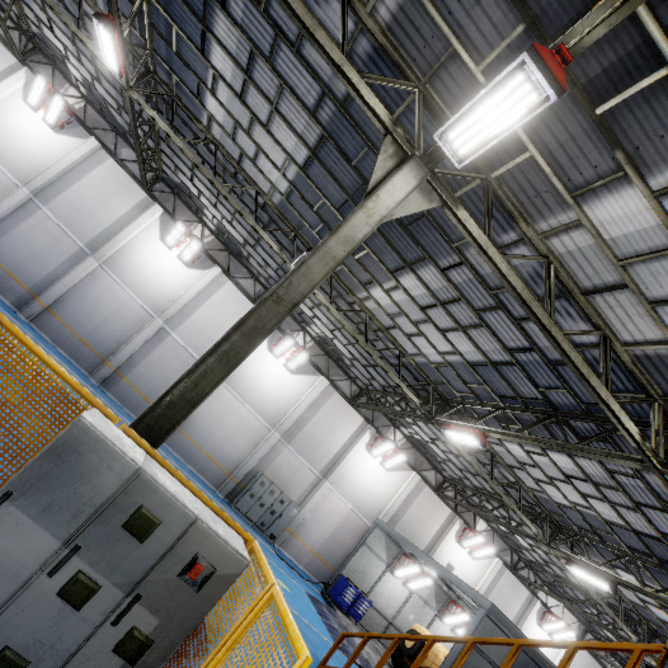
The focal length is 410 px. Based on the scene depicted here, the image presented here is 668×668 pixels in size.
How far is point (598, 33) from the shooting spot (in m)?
4.21

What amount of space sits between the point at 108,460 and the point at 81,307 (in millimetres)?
17721

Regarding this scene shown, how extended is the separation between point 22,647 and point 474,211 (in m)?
9.02

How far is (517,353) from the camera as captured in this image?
35.7 feet

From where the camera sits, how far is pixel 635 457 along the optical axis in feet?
29.3

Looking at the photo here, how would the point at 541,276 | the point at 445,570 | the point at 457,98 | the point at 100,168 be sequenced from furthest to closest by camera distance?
the point at 100,168 → the point at 445,570 → the point at 541,276 → the point at 457,98

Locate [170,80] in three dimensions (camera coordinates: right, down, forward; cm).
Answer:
(-514, -788, 1265)

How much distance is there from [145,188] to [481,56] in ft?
57.3

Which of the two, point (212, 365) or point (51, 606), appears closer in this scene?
point (51, 606)

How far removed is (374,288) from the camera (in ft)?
44.5

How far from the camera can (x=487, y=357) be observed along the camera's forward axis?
11919 millimetres

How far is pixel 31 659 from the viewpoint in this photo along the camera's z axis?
3.03 metres

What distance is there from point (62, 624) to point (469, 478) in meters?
21.2

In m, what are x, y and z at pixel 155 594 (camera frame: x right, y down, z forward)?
(-1.58, 2.30, 3.40)

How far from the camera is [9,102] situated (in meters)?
17.7

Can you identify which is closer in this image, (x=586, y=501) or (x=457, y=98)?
(x=457, y=98)

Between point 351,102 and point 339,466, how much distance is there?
1785 cm

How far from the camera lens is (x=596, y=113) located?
226 inches

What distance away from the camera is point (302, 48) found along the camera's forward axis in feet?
27.2

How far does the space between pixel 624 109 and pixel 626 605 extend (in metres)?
22.7

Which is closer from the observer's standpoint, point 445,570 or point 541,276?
point 541,276

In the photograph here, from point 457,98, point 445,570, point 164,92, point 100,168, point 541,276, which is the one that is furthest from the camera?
point 100,168

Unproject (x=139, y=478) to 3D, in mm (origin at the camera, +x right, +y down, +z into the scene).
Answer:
(-1726, 1277, 3435)
